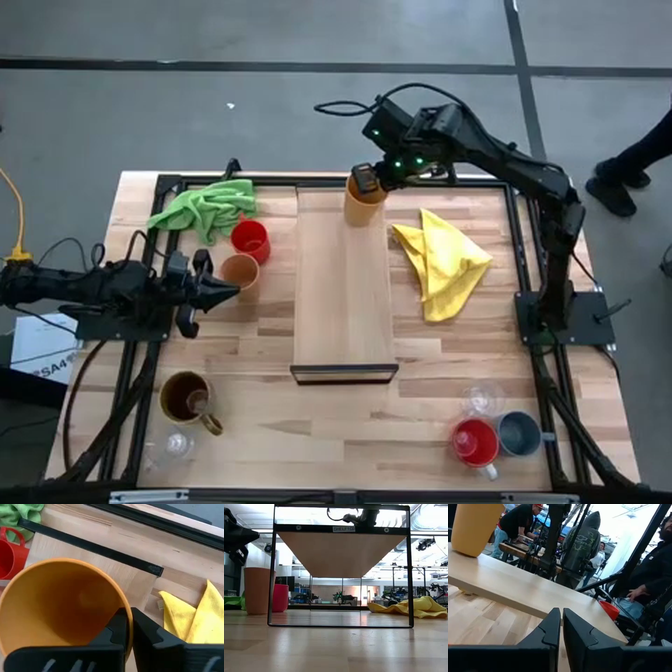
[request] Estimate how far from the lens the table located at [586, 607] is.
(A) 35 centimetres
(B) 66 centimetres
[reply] A
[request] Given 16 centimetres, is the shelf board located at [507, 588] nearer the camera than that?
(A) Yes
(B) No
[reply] B
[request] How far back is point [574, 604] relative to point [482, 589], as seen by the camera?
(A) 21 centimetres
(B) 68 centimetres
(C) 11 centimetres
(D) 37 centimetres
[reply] C
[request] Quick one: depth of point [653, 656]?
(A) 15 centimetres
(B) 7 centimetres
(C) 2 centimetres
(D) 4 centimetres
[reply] D
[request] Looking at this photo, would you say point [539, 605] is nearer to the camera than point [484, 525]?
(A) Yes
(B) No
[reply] A
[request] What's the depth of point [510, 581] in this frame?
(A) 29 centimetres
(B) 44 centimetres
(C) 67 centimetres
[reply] A
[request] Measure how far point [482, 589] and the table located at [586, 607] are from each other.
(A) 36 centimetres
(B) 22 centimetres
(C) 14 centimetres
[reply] B
